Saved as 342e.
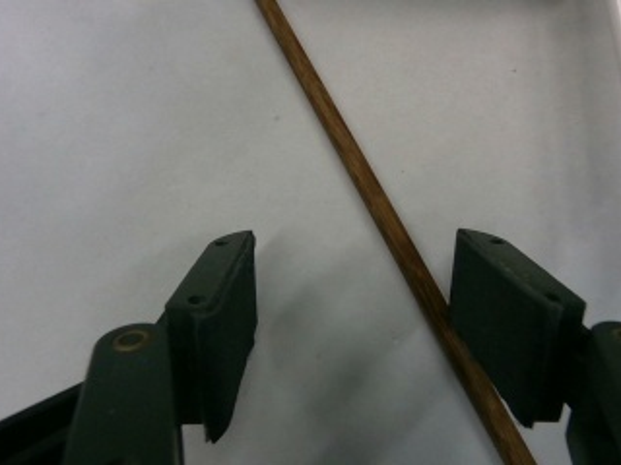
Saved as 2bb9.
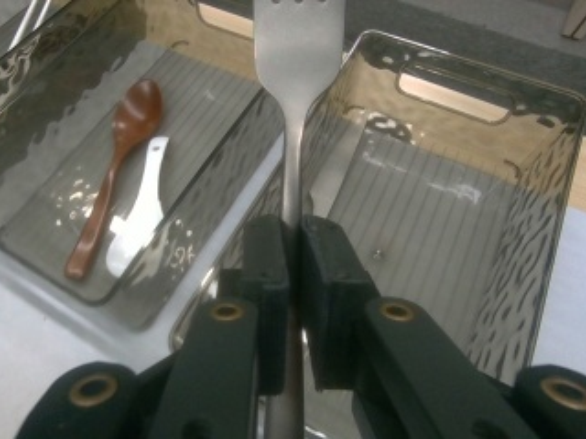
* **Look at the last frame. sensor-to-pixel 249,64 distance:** 37cm
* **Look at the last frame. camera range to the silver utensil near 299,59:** 9cm
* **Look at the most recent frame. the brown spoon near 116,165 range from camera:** 31cm
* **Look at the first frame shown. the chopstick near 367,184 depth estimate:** 12cm
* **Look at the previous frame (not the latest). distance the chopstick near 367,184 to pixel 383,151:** 1cm
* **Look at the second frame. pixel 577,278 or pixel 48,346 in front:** Pixel 48,346
